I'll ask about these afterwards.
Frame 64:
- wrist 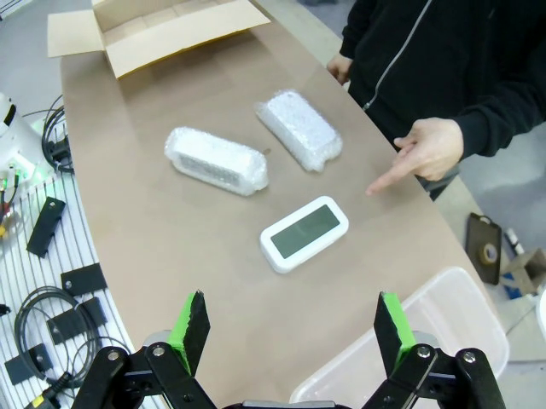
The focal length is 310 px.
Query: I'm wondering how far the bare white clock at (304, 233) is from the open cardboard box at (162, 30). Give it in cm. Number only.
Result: 50.9
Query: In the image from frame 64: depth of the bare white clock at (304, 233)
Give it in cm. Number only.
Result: 46.2
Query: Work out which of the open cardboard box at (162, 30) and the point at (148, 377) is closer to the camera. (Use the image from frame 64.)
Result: point at (148, 377)
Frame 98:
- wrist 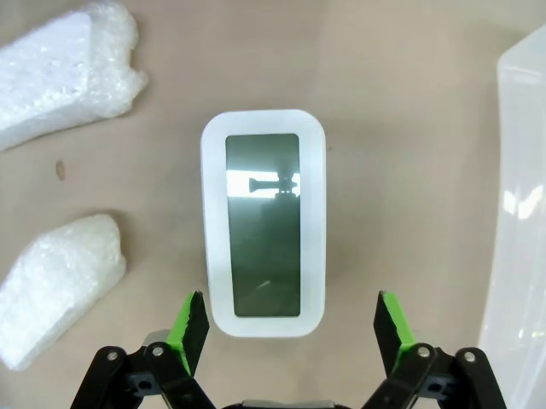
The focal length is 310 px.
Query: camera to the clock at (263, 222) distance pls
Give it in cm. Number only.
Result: 16.9
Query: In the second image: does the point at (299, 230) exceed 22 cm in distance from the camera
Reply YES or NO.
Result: NO.
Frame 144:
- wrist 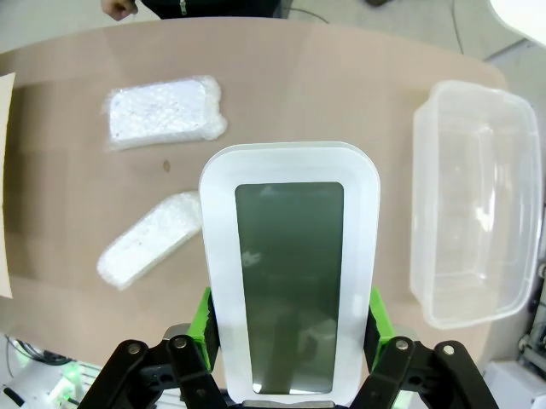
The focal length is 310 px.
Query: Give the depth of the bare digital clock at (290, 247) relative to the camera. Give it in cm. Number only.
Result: 10.7
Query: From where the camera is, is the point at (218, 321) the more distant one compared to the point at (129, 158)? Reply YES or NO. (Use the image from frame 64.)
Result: NO.
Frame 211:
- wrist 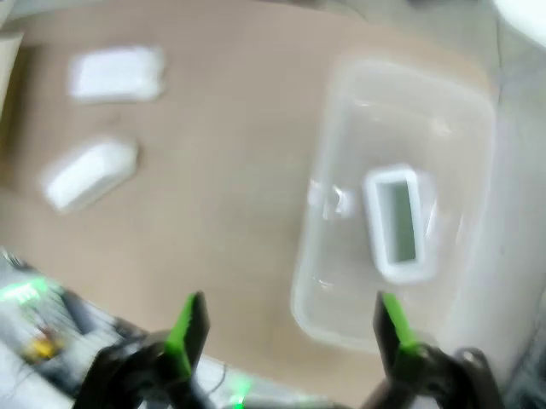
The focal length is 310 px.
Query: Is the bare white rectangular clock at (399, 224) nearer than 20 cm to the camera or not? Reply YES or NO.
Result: NO.
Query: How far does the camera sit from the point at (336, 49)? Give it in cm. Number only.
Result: 39.8
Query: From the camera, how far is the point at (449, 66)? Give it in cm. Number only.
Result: 37.7
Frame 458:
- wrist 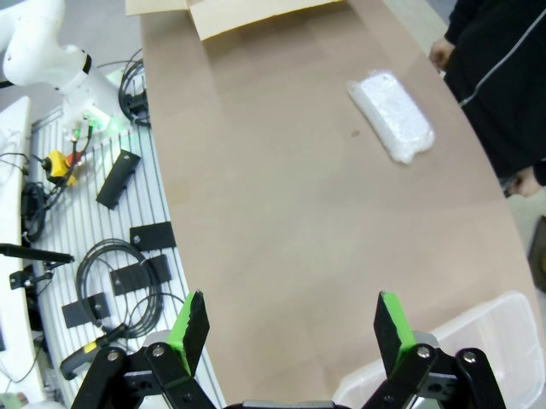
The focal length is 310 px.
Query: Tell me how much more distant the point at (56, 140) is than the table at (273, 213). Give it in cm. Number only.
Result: 26.5
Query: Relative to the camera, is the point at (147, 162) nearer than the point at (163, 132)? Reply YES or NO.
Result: NO.
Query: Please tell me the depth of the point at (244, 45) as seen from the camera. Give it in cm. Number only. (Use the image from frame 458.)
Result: 59.9
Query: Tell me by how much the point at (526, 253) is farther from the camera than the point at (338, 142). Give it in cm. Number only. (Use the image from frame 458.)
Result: 76.5
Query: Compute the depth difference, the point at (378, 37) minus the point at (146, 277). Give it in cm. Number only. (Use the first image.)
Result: 10.8
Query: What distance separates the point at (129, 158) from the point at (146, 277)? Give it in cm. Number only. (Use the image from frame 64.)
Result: 23.6
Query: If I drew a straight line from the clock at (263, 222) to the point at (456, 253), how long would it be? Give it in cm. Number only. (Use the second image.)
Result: 16.3
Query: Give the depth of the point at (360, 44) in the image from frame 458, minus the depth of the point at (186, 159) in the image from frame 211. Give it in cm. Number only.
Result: 12.4
